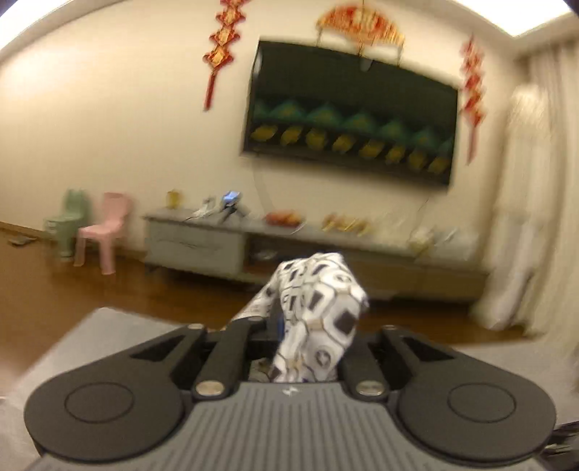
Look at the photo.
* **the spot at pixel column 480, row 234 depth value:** 180 centimetres.
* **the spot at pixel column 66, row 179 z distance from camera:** 170 centimetres.
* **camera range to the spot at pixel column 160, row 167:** 173 centimetres.
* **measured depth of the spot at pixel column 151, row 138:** 167 centimetres.
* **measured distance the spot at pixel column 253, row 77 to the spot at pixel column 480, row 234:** 206 centimetres.
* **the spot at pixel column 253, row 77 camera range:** 150 centimetres.
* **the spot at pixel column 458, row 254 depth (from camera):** 173 centimetres.
